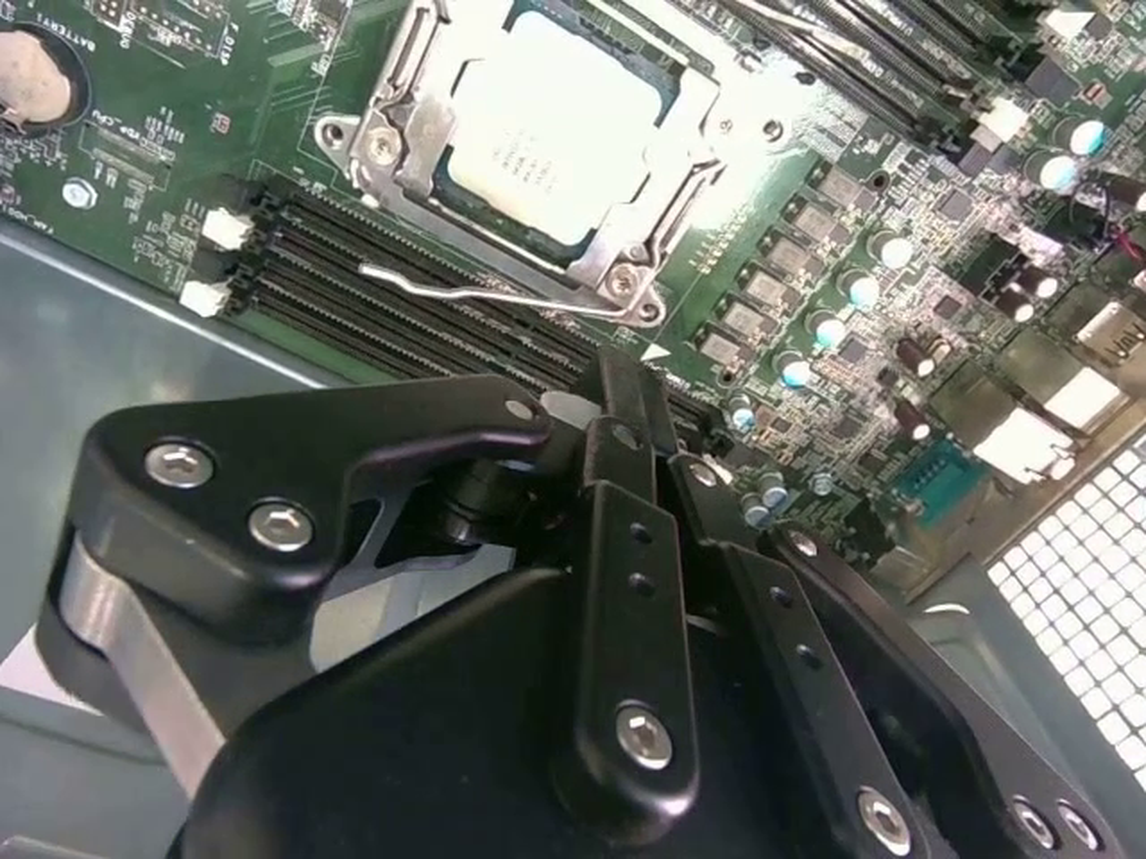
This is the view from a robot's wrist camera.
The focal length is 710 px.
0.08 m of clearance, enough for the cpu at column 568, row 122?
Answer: yes
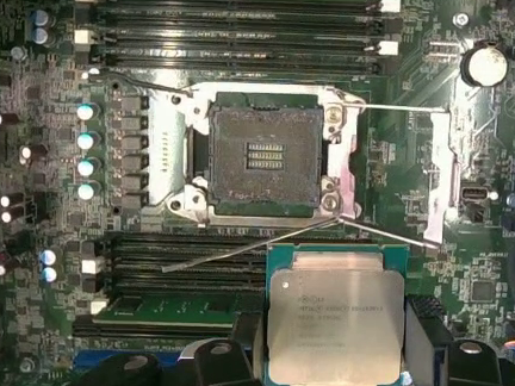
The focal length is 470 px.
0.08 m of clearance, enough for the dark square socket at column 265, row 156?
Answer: yes
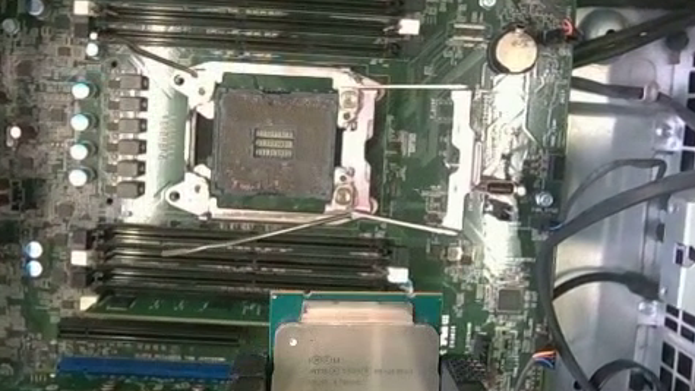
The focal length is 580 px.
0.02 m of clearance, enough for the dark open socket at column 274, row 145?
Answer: no
